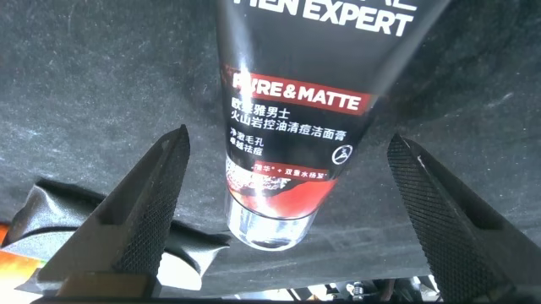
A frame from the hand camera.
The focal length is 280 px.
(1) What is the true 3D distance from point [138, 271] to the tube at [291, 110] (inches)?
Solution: 2.6 in
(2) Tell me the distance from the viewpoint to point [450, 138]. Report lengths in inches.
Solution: 5.2 in
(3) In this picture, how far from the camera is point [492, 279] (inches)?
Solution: 2.6 in
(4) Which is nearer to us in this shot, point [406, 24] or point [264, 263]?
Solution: point [406, 24]
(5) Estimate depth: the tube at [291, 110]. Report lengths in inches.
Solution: 3.6 in
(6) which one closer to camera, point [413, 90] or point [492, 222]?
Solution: point [492, 222]
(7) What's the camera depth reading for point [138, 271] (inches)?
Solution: 3.0 in
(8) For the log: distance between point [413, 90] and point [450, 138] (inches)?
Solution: 1.5 in
